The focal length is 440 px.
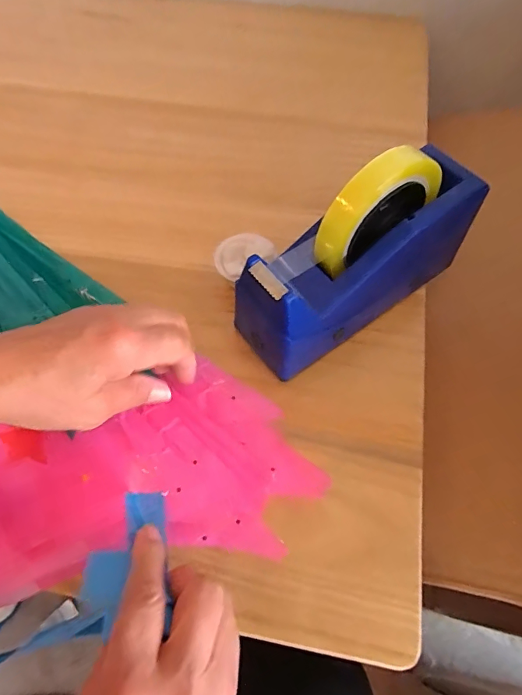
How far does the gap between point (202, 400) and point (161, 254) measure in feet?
0.568

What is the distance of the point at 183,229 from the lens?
443mm

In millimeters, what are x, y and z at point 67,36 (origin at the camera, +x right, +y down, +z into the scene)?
(-263, -423, 591)

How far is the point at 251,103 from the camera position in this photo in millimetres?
541

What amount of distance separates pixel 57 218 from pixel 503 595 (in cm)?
51.6

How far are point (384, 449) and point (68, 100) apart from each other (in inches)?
21.65

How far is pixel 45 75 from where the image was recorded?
559mm

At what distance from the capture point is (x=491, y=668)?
2.314ft

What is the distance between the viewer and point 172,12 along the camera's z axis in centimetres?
61.9

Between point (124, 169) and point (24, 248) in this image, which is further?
point (124, 169)

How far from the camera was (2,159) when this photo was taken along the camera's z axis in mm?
490

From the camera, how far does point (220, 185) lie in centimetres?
48.0

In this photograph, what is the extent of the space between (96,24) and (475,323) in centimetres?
63.5

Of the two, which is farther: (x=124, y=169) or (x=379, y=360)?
(x=124, y=169)

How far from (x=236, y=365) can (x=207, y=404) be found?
0.192 feet

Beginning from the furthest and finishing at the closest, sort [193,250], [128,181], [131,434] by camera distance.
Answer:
[128,181] > [193,250] > [131,434]

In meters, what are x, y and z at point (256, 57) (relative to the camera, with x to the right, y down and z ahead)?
(-0.006, -0.390, 0.585)

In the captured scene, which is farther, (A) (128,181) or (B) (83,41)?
(B) (83,41)

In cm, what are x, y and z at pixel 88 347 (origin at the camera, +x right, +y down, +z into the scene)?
(-9.2, 0.0, 23.1)

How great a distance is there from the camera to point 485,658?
71.3cm

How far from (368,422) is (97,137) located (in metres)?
0.444

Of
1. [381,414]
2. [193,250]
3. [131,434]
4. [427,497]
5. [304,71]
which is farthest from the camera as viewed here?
[304,71]

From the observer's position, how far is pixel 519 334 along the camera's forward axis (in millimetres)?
441
